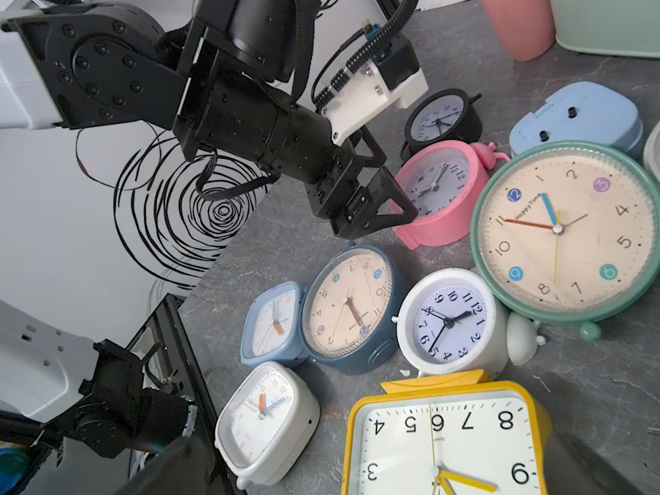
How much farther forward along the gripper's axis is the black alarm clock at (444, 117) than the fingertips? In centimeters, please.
Around 39.2 cm.
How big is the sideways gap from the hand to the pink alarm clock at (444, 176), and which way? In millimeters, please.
Right 72 mm.
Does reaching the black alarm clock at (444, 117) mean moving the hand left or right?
Right.
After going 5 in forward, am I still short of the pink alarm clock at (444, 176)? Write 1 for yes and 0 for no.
1
